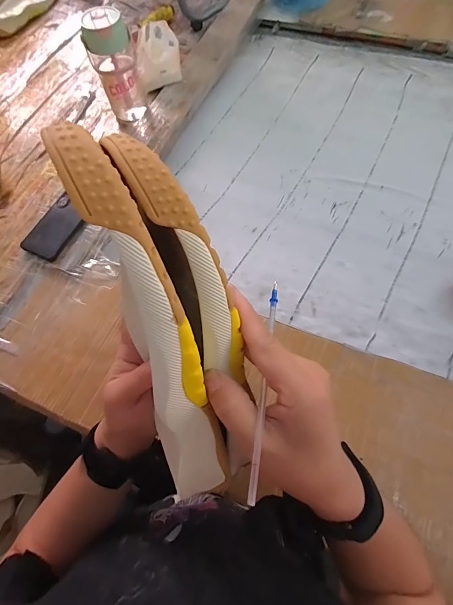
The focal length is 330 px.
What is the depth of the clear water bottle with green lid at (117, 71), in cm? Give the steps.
Edges: (93, 7), (138, 120)
Physical size ≈ 25.3 cm
Size in the image = √((138 - 93)² + (120 - 7)²) = 122 px
Depth = focal length × physical size / size in the image = 330 × 25.3 / 122 = 68.4 cm
